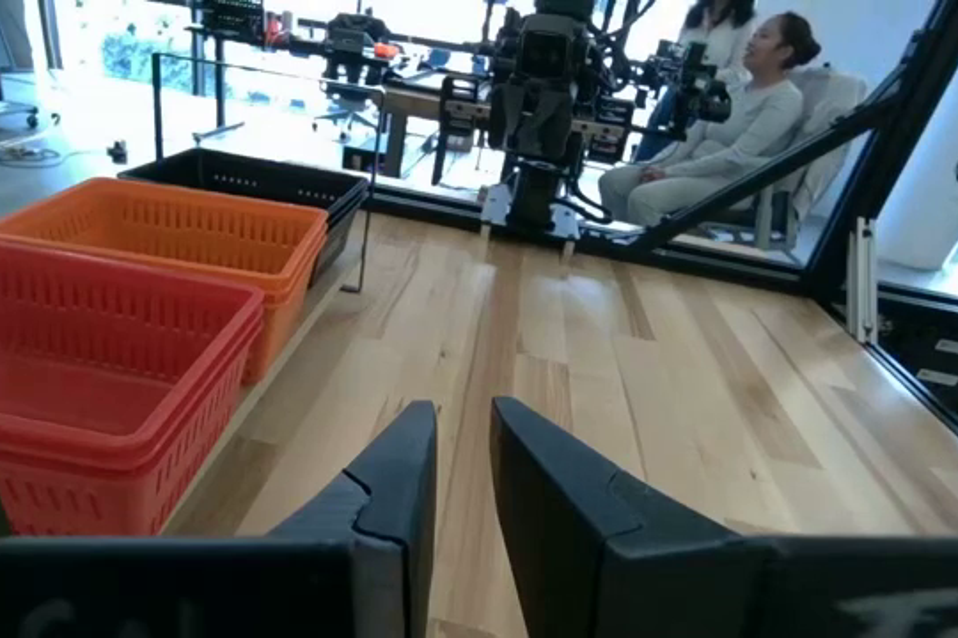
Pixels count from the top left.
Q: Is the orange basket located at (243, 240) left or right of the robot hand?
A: left
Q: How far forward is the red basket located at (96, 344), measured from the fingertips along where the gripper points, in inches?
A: 6.7
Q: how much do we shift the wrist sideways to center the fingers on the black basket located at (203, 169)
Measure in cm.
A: 18.2 left
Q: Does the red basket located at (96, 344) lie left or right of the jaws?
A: left
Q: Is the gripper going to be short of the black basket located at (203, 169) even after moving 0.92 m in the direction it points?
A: no
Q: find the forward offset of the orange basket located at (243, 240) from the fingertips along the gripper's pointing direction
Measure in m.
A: 0.269
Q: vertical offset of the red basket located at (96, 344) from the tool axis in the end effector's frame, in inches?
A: 2.1 down
